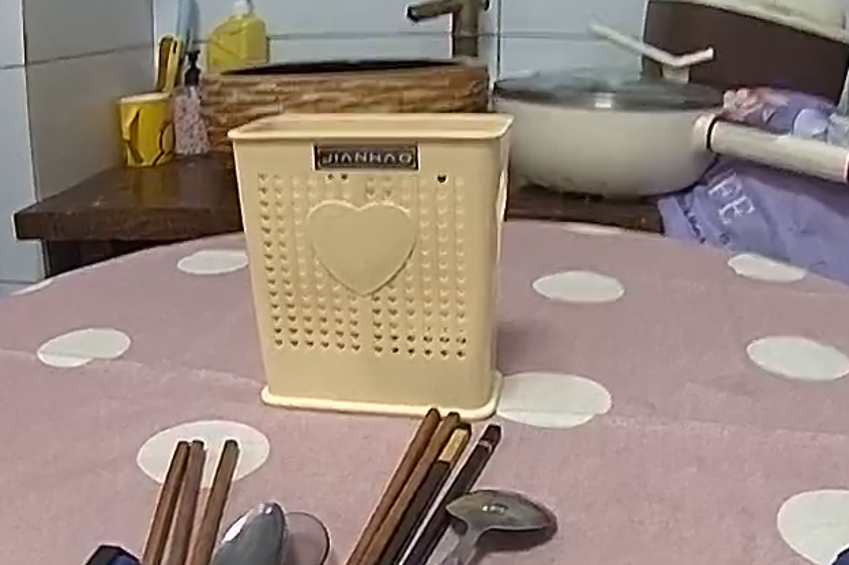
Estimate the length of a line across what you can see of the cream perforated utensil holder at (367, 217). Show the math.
Physical span ~ 13.2 cm
Edges: (250, 256), (498, 266)
Apparent span = sqrt((498 - 250)**2 + (266 - 256)**2) = 248 px
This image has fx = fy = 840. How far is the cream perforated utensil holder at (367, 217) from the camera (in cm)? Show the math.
Depth = focal length * physical span / apparent span = 840 * 13.2 / 248 = 44.7 cm
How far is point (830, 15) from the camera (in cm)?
109.3
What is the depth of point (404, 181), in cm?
41.1
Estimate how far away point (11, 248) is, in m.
1.032
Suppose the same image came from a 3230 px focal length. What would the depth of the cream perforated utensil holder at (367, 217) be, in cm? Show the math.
Depth = focal length * physical span / apparent span = 3230 * 13.2 / 248 = 171.9 cm
